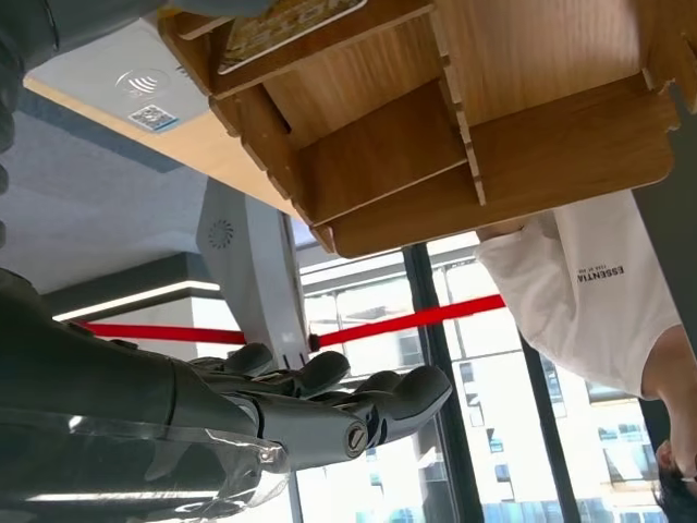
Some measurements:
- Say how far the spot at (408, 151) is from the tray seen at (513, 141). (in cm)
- Around 6.1 cm.
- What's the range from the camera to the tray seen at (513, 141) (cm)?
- Approximately 26.3 cm.
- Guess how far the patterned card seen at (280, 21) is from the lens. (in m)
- That's 0.151 m.
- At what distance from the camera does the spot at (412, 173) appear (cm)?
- Roughly 24.7 cm from the viewpoint.
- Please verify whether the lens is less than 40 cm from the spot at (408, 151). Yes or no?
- Yes.
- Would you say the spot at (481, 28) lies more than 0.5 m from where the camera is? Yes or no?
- No.
